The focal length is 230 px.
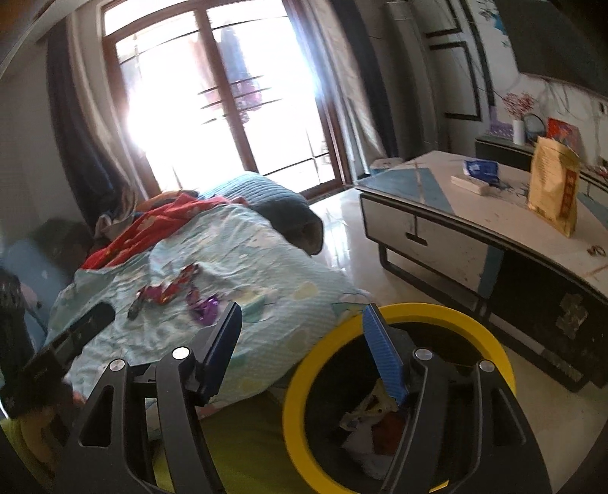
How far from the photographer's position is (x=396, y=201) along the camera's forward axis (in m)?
0.791

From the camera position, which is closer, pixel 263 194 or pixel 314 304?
pixel 314 304

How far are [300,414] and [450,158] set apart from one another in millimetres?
1296

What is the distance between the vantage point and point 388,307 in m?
0.300

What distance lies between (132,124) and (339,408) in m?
2.042

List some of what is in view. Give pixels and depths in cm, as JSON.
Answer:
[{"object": "purple wrapper", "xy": [203, 306], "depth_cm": 30.5}]

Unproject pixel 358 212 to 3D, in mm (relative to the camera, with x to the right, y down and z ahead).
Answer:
(419, -276, 1708)

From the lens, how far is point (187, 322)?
296 millimetres

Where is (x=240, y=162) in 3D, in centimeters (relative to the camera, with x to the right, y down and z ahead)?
(-51.8, -72.0, 179.5)

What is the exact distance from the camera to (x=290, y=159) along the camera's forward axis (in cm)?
197.1

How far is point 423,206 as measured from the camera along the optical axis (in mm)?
687

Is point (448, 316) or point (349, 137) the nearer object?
point (448, 316)

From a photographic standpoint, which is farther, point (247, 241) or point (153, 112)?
point (153, 112)

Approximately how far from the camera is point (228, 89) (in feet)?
4.741

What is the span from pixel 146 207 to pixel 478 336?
68.56 inches

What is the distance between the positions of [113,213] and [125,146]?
0.566 m

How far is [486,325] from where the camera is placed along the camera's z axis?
62.2cm

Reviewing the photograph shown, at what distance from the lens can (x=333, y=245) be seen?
57.39 inches
